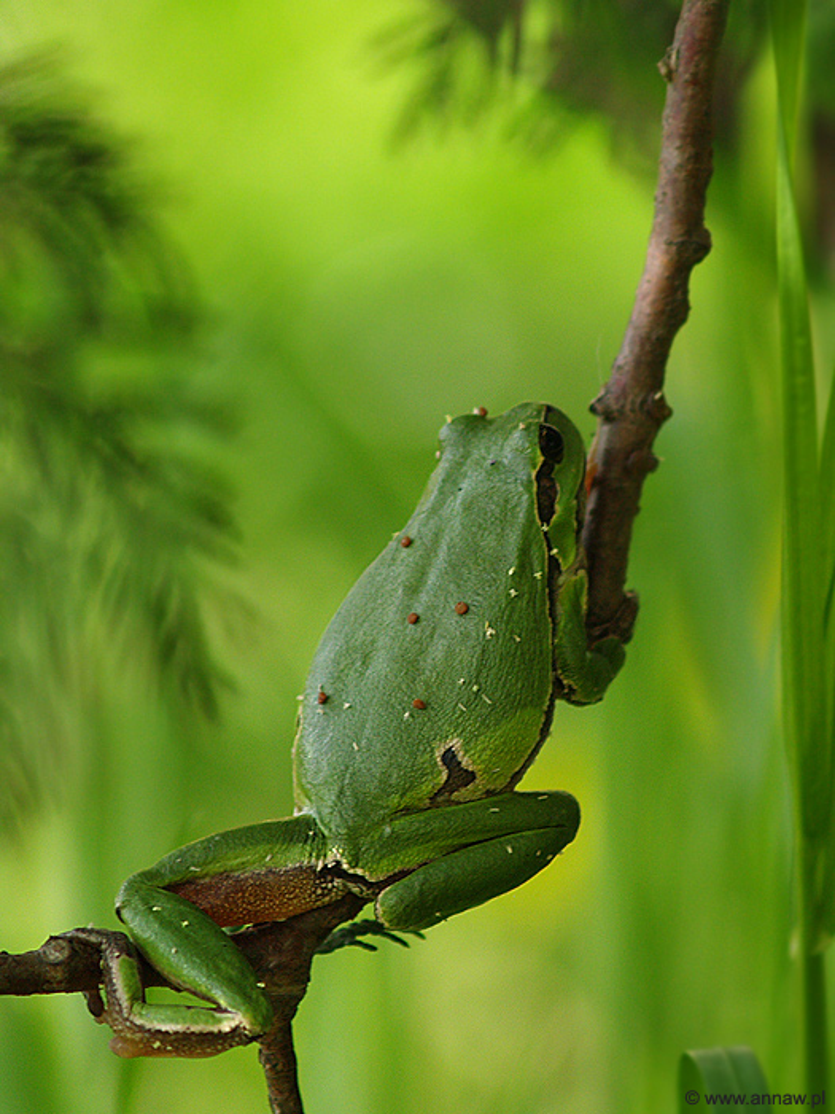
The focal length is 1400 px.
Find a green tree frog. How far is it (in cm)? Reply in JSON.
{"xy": [401, 737], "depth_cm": 11.6}
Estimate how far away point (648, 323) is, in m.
0.121
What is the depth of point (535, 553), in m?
0.128
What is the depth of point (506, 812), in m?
0.119
